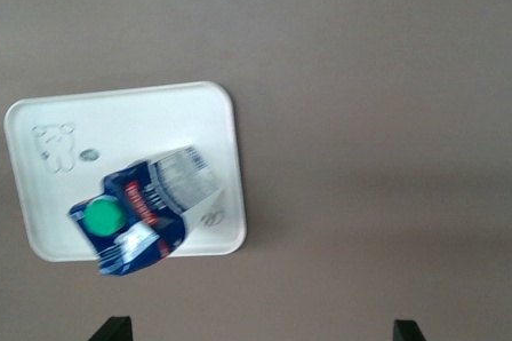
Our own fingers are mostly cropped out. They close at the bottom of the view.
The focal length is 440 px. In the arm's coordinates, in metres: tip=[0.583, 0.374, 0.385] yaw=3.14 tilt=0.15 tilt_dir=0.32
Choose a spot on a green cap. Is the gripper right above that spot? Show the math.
Green cap: pixel (104, 216)
Spot straight below the gripper: (329, 166)
Offset right in the image ~ -0.184 m
Offset up in the image ~ -0.015 m
Image right, in the arm's axes = (cos(yaw), sin(yaw)) = (cos(3.14), sin(3.14)) = (-1.000, 0.002)
Image up, in the arm's axes = (-sin(yaw), cos(yaw)) = (-0.002, -1.000)
Move = offset right * image right + offset up * image up = -0.184 * (-1.000, 0.002) + (-0.015) * (-0.002, -1.000) = (0.184, 0.015) m
Goal = tip + move = (0.583, 0.374) + (0.184, 0.015) = (0.767, 0.389) m
Distance to move = sqrt(0.184**2 + 0.015**2) = 0.185 m
Lined up (within 0.02 m)? 0.185 >= 0.02, so no
